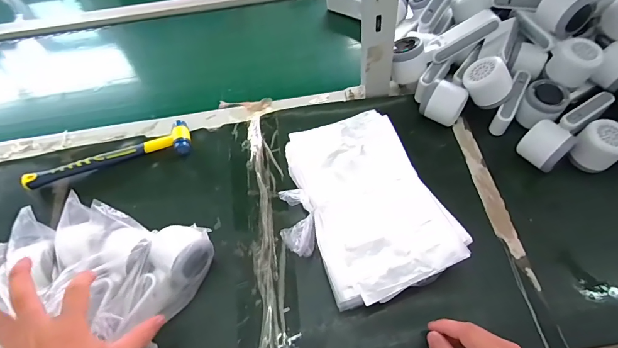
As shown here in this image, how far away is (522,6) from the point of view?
54.6cm

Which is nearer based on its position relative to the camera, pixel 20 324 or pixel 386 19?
pixel 20 324

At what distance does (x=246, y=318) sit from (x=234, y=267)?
0.070 m

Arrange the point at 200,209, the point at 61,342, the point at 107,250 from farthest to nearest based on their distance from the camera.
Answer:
1. the point at 200,209
2. the point at 107,250
3. the point at 61,342

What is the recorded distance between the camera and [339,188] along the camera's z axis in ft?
1.434

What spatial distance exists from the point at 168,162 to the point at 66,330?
27.5 cm

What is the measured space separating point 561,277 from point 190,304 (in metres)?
0.462

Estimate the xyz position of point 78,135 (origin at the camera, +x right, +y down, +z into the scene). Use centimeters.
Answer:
(-38.6, -6.3, 62.6)

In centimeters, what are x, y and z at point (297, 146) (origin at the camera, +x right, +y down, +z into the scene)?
(-1.4, -3.5, 47.4)

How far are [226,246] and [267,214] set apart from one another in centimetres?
6.9

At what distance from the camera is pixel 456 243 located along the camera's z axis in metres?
0.393

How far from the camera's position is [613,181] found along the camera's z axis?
18.45 inches

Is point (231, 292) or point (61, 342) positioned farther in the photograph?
point (231, 292)

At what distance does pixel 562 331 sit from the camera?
0.377 metres

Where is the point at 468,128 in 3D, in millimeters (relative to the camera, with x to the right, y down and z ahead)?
(248, -71, 537)

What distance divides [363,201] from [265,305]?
0.575ft

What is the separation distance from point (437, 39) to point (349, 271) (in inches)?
15.34

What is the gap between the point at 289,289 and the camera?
0.433m

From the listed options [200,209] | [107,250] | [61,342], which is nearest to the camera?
[61,342]

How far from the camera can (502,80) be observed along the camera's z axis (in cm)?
49.1

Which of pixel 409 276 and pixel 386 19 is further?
pixel 386 19

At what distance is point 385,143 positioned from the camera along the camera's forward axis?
46.9cm

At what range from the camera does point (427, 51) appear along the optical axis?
55.0cm
